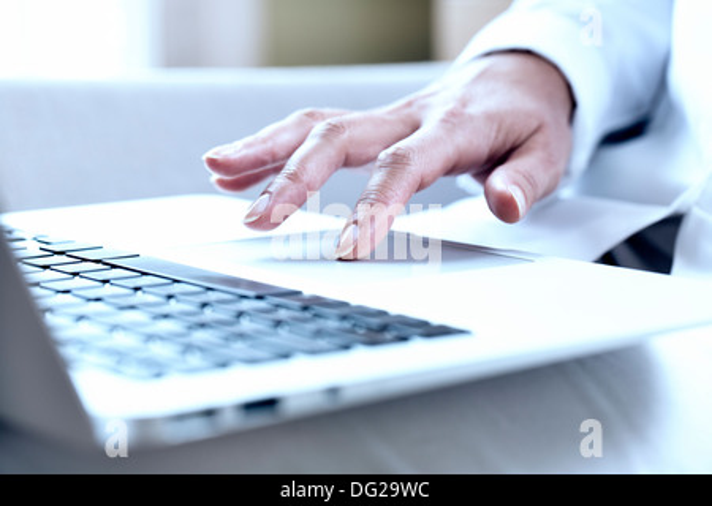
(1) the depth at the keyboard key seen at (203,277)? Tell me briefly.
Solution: Depth: 20.0 inches.
